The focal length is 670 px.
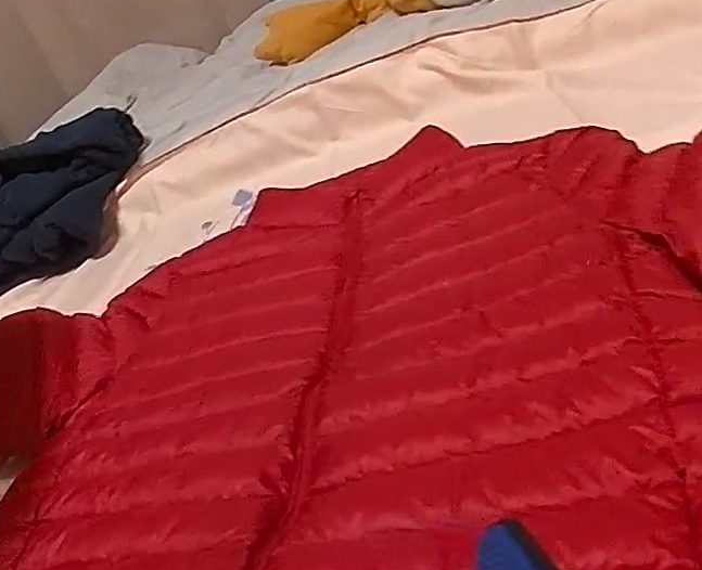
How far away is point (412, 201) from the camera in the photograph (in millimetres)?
490

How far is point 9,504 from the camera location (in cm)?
36.7

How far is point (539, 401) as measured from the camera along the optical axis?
272 millimetres

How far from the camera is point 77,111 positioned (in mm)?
1327

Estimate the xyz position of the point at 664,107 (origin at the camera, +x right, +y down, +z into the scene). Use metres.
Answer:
(0.266, -0.147, 0.499)

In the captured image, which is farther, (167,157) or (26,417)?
(167,157)

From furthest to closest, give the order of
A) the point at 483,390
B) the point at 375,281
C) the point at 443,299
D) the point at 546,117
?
1. the point at 546,117
2. the point at 375,281
3. the point at 443,299
4. the point at 483,390

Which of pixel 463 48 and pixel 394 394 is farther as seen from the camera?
pixel 463 48

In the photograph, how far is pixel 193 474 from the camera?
0.319 meters

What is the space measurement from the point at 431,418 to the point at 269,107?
1.784ft

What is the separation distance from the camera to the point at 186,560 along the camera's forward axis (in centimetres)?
26.2

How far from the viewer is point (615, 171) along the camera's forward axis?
395 millimetres

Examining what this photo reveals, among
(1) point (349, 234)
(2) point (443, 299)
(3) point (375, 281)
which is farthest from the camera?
(1) point (349, 234)

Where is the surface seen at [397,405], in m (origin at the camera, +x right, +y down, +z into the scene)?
(0.023, 0.056, 0.310)

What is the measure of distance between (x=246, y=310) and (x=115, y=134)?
477mm

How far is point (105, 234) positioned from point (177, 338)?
16.41 inches

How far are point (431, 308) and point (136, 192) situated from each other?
1.829 feet

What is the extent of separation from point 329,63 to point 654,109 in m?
0.421

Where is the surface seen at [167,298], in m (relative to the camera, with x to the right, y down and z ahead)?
(-0.147, 0.010, 0.522)

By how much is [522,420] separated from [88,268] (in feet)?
2.119

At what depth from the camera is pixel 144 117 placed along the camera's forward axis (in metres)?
1.100

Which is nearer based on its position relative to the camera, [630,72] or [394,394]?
[394,394]

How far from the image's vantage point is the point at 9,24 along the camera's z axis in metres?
1.431
